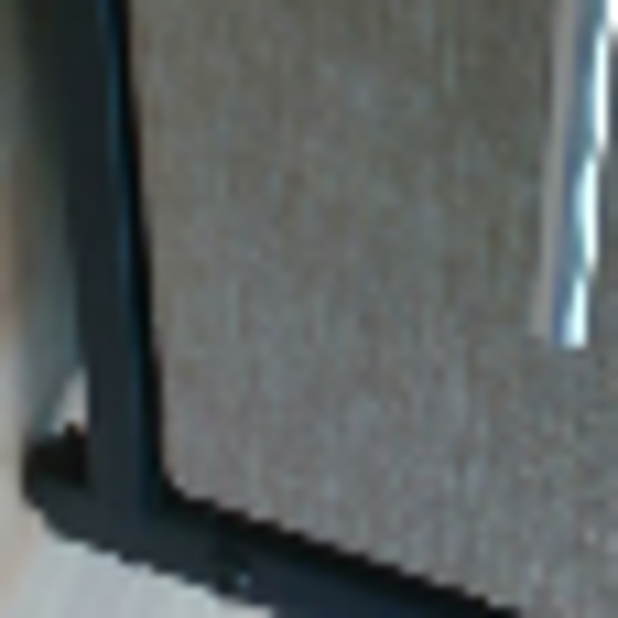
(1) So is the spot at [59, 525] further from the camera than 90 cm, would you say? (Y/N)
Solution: N
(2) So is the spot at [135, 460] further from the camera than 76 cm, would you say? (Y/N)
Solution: N
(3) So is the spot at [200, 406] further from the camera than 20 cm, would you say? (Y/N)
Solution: Y
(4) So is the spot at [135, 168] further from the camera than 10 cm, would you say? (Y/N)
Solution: Y
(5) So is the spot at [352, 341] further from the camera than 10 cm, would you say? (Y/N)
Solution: Y
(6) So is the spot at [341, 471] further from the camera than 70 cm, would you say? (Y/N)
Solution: N
